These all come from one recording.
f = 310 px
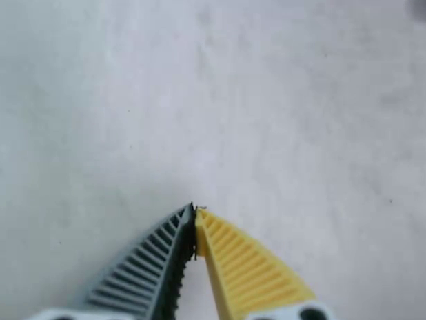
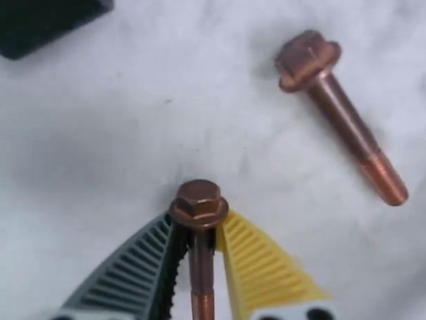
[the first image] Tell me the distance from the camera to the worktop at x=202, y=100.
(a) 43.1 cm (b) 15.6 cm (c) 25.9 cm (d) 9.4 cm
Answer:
b
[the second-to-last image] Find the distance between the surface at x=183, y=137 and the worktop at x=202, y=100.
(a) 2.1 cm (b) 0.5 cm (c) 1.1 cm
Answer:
a
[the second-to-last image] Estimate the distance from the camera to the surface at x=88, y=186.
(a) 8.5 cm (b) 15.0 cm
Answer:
b
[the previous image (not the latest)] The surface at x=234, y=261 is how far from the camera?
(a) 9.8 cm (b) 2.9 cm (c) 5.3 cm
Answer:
a
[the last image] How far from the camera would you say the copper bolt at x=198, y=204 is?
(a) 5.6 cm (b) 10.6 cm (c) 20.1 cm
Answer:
b
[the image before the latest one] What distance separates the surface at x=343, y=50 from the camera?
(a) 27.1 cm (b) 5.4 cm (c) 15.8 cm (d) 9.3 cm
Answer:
c
